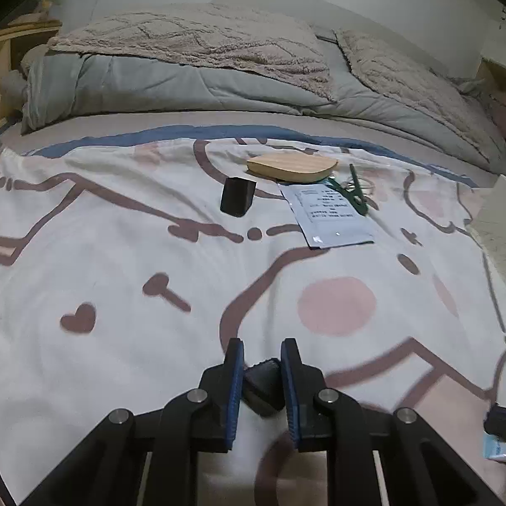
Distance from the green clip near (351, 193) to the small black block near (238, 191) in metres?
0.118 m
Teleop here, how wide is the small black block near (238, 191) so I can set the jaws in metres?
0.027 m
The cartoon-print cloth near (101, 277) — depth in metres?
0.151 m
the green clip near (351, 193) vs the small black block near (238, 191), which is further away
The green clip
